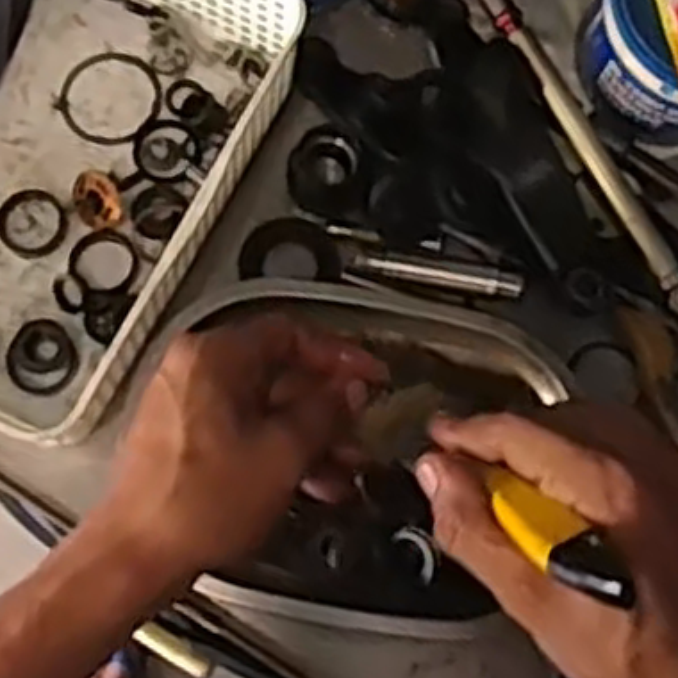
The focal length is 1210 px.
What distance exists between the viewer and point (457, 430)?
46.4 cm

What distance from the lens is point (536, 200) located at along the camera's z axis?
0.605m

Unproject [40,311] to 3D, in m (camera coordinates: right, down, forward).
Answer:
(-0.148, -0.014, 0.602)

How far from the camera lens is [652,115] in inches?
23.66

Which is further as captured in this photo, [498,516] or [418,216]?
[418,216]

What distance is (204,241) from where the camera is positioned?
60.9 centimetres

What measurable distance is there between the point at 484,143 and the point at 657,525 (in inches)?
9.96

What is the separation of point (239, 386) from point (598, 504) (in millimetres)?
150

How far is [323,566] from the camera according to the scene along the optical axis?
58.6 cm

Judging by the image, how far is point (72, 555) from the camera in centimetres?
43.8

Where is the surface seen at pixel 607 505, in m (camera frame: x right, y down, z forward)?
(0.090, 0.056, 0.411)

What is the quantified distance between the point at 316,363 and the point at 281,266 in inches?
4.45

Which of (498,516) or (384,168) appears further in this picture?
(384,168)

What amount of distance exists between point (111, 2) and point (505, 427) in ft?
1.120

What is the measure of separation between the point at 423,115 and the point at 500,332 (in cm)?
12.0

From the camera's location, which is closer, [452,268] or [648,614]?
[648,614]

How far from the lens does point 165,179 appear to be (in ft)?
2.029

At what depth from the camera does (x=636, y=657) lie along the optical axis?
16.11 inches

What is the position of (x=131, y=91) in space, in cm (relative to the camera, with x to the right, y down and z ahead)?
(-11.0, -13.1, 63.1)

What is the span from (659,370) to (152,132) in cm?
28.5

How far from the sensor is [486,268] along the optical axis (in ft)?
1.985
